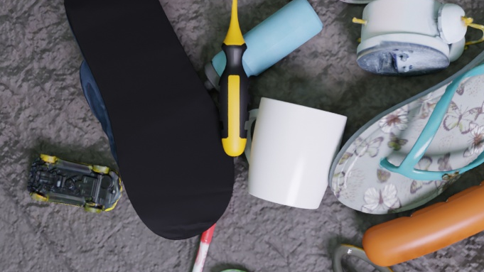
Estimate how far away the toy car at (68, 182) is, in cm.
66.3
